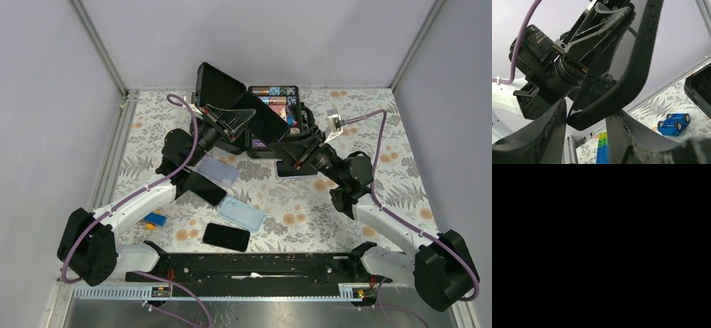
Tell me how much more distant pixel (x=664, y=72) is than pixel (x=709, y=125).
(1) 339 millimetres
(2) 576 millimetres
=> 1
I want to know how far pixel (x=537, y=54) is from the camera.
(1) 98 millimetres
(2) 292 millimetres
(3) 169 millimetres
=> 2
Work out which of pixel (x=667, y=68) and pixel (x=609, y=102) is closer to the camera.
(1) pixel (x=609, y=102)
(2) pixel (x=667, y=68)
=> 1
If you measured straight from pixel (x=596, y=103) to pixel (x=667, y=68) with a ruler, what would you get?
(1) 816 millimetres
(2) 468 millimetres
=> 1
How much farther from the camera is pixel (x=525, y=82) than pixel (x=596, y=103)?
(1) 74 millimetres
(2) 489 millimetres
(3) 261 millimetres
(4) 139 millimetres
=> 3
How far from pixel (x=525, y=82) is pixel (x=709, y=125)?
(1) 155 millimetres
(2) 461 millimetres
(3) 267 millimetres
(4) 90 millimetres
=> 2
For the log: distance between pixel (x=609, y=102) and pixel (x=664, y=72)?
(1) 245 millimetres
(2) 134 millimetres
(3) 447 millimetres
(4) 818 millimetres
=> 4
